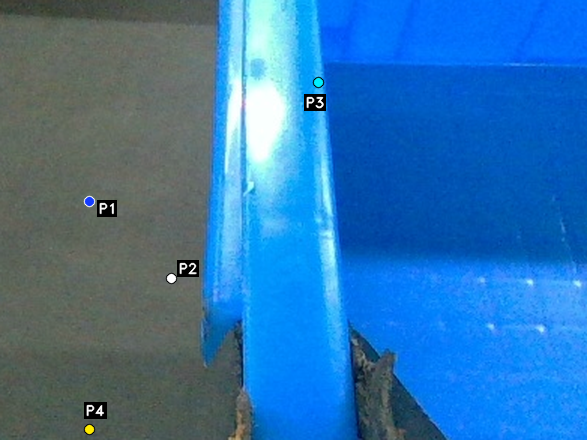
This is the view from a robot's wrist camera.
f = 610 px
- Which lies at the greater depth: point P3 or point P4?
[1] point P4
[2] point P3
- [1]
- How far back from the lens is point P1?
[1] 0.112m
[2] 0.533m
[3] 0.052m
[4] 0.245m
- [2]
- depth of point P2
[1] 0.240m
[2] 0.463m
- [2]
